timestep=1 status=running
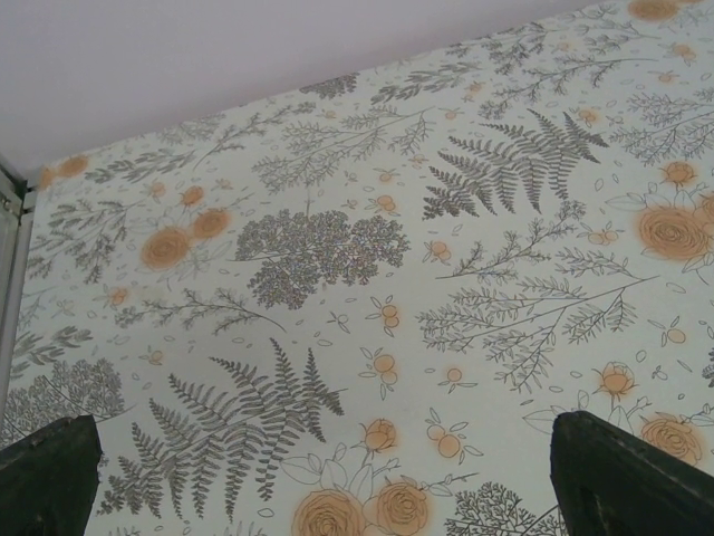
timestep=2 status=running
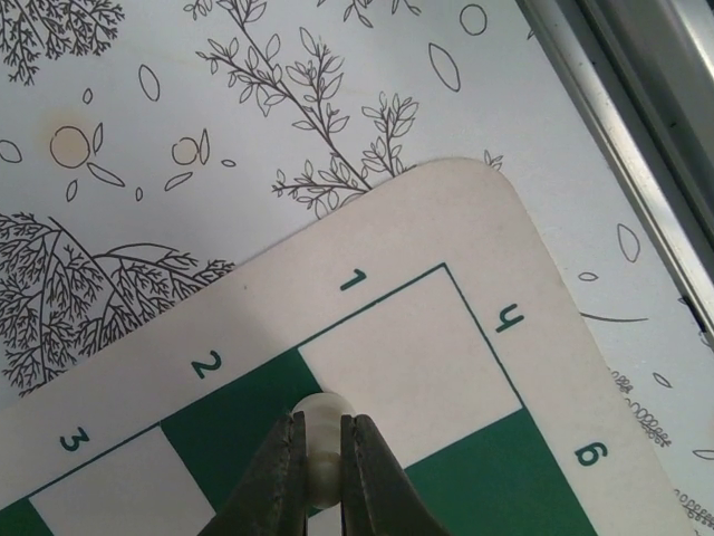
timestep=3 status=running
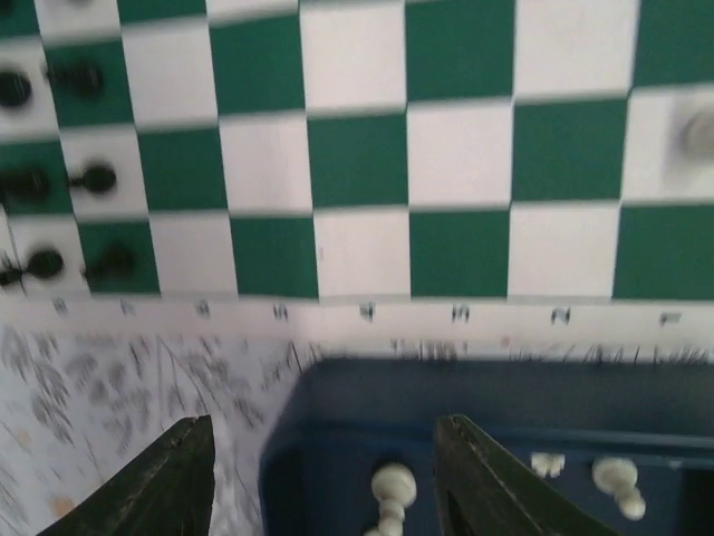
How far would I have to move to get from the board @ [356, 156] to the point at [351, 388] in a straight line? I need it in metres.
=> 0.088 m.
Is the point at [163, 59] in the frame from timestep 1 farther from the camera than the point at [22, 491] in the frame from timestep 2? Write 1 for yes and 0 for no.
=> 1
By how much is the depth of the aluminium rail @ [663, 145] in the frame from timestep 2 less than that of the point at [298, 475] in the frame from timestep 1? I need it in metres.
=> 0.153 m.
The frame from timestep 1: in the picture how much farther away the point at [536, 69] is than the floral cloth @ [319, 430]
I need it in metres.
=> 0.157 m.
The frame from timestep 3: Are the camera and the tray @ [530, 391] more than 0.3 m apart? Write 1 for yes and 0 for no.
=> 0
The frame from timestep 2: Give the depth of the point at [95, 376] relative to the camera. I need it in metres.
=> 0.106 m.
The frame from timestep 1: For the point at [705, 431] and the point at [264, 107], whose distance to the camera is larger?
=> The point at [264, 107].
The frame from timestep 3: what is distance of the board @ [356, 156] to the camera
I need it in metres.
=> 0.186 m.
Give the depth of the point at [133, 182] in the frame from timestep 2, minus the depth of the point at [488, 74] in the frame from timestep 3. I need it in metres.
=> -0.070 m.
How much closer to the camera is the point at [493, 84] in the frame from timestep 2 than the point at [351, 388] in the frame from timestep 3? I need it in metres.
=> 0.077 m.
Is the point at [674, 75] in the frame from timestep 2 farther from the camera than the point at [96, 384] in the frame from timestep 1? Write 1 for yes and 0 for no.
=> 0
